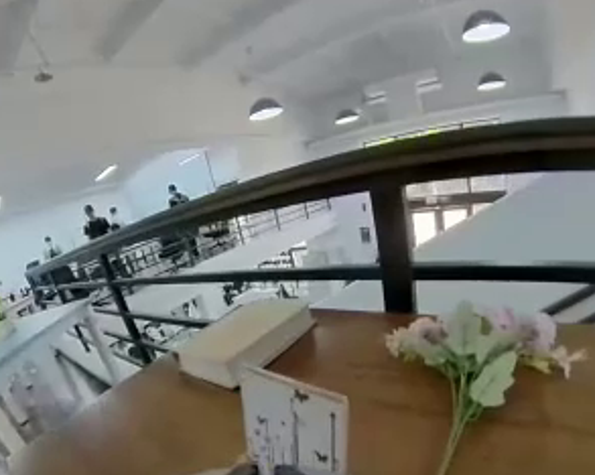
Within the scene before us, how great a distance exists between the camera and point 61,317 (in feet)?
3.642

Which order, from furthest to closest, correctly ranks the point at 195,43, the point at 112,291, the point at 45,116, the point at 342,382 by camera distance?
the point at 195,43 → the point at 45,116 → the point at 112,291 → the point at 342,382

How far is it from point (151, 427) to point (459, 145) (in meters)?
0.620

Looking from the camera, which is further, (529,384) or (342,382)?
(342,382)

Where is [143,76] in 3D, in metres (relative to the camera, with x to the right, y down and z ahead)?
(-2.326, -2.652, 4.432)

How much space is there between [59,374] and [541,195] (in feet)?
13.029

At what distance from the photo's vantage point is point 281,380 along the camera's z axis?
0.177m

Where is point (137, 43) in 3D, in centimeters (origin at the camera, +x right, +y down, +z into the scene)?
(-221.6, -295.0, 398.2)

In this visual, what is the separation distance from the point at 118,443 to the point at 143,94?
209.69 inches

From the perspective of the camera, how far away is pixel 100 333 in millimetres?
1333

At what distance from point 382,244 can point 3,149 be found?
4.903m

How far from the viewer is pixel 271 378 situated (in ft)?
0.599

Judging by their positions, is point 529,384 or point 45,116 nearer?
point 529,384

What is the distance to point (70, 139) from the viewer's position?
3746mm

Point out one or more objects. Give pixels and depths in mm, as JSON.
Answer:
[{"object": "card stand", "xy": [293, 423], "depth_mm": 168}]

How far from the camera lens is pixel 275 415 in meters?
0.178

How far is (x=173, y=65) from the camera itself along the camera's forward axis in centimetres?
476.8

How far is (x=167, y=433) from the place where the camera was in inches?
12.71
